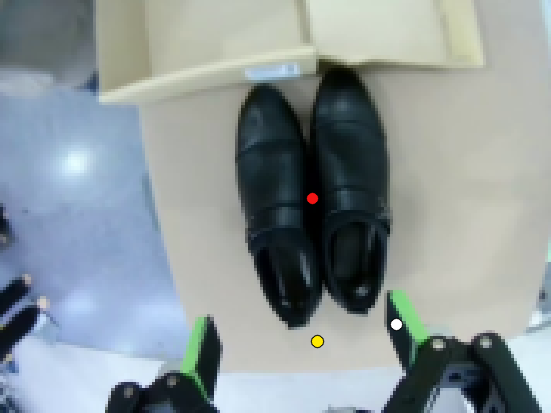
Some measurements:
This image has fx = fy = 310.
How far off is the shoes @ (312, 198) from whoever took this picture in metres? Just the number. 0.327
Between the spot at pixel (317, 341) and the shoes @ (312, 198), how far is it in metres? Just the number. 0.243
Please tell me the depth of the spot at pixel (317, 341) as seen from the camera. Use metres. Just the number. 0.453
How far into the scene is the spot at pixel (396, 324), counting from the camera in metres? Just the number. 0.114
